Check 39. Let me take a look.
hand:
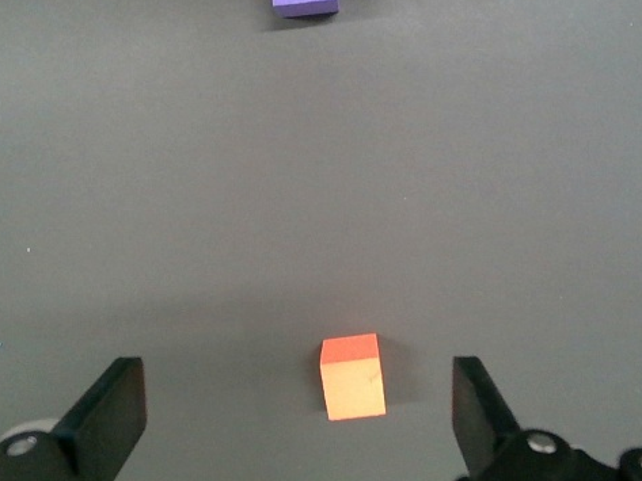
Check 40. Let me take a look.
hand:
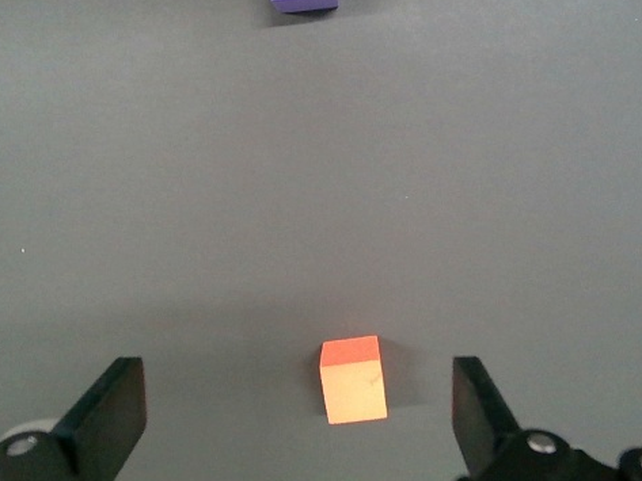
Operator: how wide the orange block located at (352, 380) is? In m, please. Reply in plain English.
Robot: I'd estimate 0.064m.
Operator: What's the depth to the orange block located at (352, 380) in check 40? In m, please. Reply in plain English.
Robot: Approximately 0.525m.
